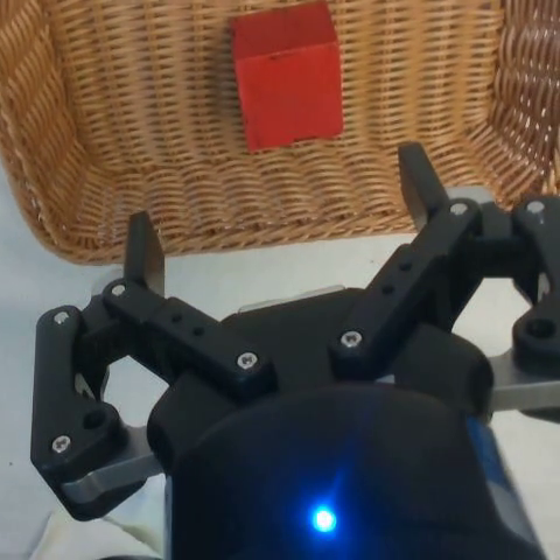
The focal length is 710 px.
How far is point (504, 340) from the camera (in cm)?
55.5
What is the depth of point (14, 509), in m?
0.723
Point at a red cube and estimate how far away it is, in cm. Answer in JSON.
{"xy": [286, 49], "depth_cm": 33.4}
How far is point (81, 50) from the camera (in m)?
0.386
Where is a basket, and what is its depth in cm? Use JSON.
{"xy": [110, 99], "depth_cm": 40.4}
